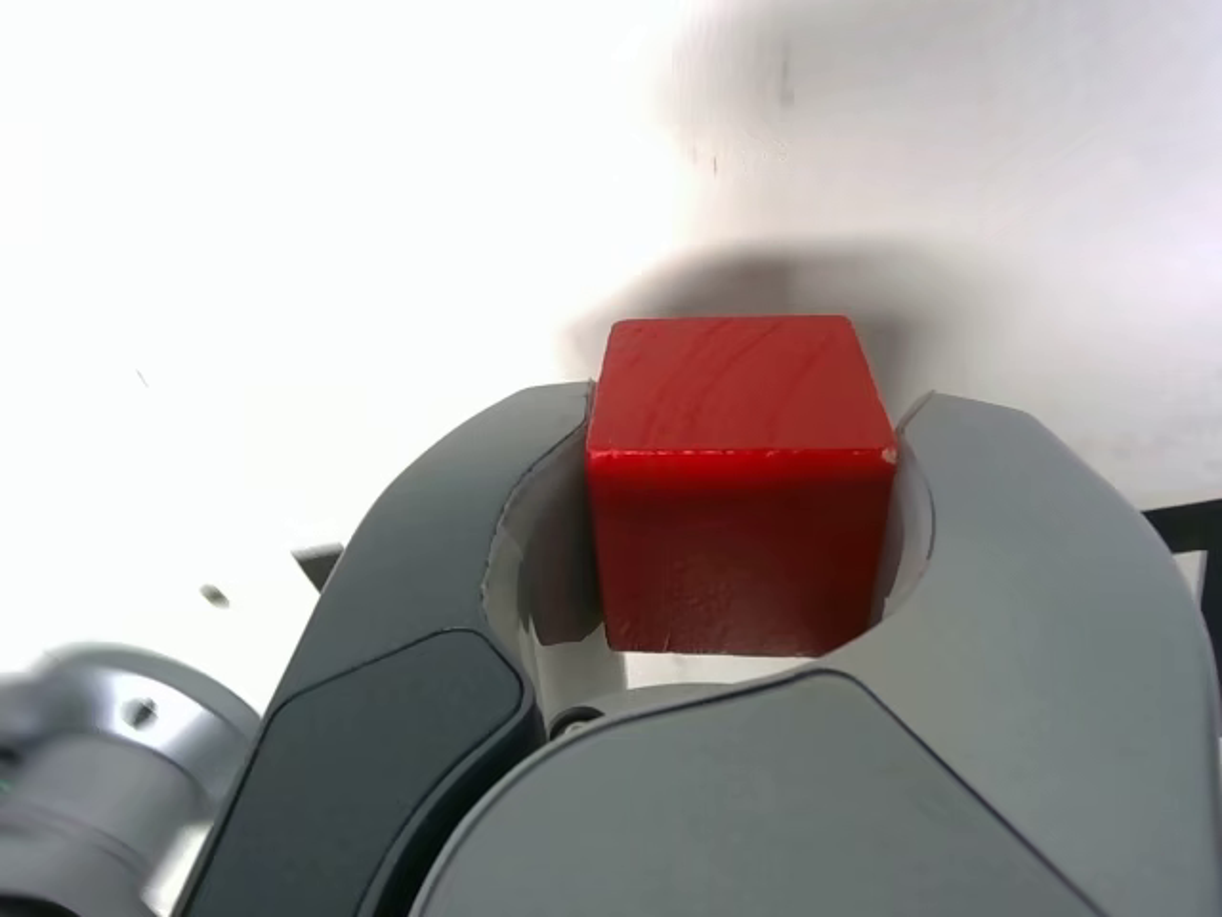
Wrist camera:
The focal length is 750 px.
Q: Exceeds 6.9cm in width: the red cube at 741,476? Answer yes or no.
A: no
